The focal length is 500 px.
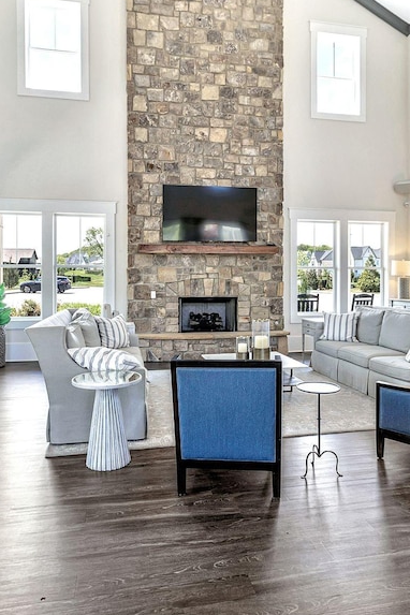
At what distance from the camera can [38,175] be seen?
7.38 m

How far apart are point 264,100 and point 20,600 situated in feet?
24.9

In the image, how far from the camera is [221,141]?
7774 millimetres

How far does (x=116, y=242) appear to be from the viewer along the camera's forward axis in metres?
7.65

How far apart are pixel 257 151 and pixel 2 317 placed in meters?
4.58

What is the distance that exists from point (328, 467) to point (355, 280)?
5845 millimetres

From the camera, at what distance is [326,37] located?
27.1ft

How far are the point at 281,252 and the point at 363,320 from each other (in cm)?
237

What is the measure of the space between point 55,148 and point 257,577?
6.77 metres

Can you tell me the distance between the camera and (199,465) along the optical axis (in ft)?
9.76

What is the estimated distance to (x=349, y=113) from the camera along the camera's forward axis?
8.46 meters

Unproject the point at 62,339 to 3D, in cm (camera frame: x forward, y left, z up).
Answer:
(365, 103, -23)

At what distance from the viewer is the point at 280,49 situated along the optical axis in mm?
7939

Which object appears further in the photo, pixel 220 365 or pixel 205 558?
pixel 220 365

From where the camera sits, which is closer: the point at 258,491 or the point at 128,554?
the point at 128,554

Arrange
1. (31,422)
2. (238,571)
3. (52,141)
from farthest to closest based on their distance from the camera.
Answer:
1. (52,141)
2. (31,422)
3. (238,571)

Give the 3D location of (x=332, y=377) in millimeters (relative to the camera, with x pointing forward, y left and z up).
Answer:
(5995, -1503, -814)

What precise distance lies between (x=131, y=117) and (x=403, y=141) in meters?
4.71

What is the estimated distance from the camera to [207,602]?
1997 millimetres

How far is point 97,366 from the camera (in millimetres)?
3581

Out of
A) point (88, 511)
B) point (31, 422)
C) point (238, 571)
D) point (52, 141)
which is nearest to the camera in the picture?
point (238, 571)

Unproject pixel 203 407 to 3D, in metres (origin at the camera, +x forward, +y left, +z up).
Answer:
(2.89, 0.01, -0.56)

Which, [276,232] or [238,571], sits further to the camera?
[276,232]
